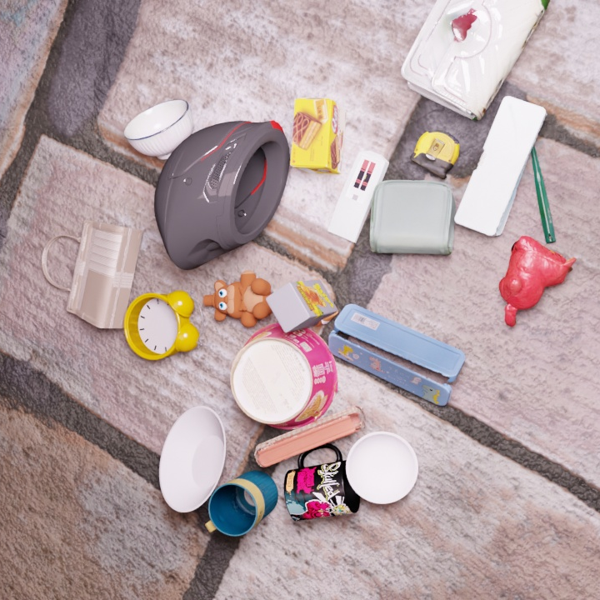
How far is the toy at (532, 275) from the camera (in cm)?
110.4
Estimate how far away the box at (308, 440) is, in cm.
122.5
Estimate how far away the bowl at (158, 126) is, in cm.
128.1
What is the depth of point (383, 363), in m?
1.155
